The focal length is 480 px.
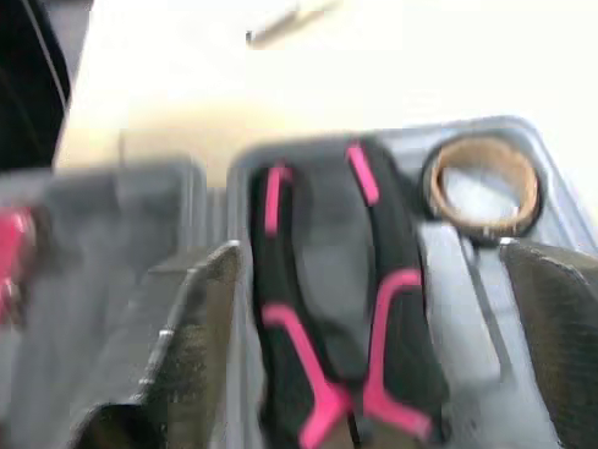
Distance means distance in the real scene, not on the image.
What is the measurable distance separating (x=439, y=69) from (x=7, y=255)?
0.639 feet

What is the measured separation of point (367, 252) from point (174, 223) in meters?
0.071

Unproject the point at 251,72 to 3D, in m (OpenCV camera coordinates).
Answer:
(-0.023, -0.074, 0.236)

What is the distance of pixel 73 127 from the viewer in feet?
0.760

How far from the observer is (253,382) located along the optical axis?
0.140m

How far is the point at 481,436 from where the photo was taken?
0.423ft

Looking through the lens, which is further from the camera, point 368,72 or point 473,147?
point 368,72

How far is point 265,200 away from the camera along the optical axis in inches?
6.75

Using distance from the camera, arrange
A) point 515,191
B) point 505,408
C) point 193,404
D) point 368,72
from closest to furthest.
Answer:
1. point 193,404
2. point 505,408
3. point 515,191
4. point 368,72

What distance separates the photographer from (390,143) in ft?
0.602

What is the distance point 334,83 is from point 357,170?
72mm

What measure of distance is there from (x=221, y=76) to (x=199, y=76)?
11 millimetres

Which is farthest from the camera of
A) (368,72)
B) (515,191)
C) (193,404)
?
(368,72)

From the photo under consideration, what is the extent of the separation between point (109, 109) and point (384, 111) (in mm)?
131

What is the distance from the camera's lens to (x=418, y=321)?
0.135 metres

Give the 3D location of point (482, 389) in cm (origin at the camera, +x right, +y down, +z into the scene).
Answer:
(5.3, 4.8, 13.5)

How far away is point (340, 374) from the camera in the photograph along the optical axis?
0.471 feet

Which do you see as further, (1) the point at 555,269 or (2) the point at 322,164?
(2) the point at 322,164

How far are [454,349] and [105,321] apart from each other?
0.114 m

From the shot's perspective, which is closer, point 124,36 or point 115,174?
point 115,174

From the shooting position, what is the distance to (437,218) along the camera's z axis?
16.6 cm

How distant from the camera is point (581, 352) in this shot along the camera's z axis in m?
0.067

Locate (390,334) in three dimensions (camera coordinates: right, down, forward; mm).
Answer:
(26, 31, 133)
